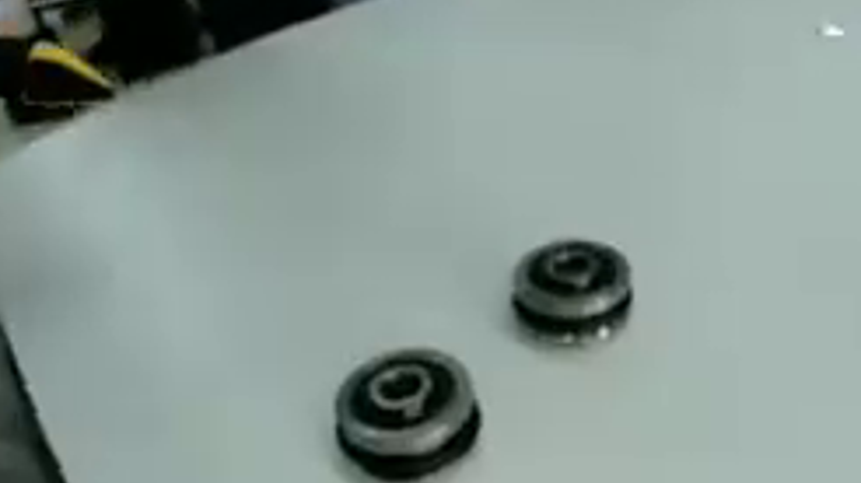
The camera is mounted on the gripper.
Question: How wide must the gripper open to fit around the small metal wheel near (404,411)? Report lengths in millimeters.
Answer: My estimate is 45 millimeters.

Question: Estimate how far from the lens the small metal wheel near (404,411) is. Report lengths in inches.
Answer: Roughly 9.0 inches from the viewpoint.

